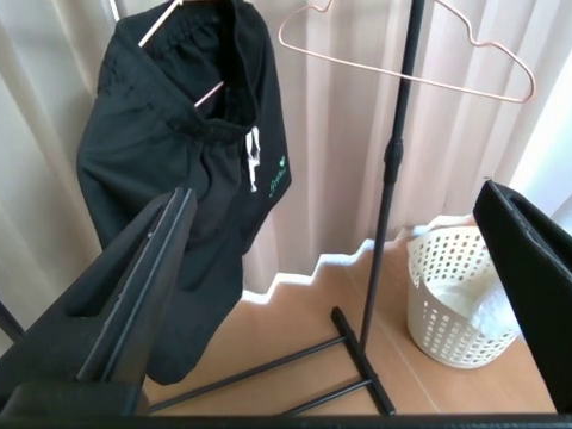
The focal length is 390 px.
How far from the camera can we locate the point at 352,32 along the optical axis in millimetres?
1041

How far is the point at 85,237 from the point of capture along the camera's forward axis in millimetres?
1133

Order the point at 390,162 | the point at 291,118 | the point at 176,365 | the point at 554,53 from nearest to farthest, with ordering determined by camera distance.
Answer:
the point at 176,365 → the point at 390,162 → the point at 291,118 → the point at 554,53

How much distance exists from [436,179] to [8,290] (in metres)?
1.523

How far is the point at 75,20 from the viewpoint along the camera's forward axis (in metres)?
0.799

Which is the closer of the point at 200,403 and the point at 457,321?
the point at 457,321

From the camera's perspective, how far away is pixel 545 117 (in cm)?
151.4

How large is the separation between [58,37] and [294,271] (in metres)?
1.115

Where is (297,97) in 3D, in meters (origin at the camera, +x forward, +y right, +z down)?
(1.080, 0.032, -0.325)

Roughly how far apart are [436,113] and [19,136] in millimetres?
1210

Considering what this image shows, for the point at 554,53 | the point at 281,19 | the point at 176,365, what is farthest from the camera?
the point at 554,53

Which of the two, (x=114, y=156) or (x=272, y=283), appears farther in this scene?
(x=272, y=283)

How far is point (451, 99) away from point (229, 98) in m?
0.961

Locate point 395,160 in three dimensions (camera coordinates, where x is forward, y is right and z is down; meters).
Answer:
(0.774, 0.219, -0.109)

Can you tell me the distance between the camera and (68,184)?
101.1 centimetres

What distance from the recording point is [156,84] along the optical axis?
17.83 inches

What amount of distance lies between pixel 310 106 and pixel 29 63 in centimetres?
66.0

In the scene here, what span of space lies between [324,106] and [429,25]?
37.3 centimetres

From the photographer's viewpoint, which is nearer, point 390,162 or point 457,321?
point 390,162

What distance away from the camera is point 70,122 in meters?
0.921

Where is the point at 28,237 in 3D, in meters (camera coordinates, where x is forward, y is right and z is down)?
(1.061, -0.683, 0.062)

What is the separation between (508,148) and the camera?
158.6 cm

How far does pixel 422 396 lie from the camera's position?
1.248 metres
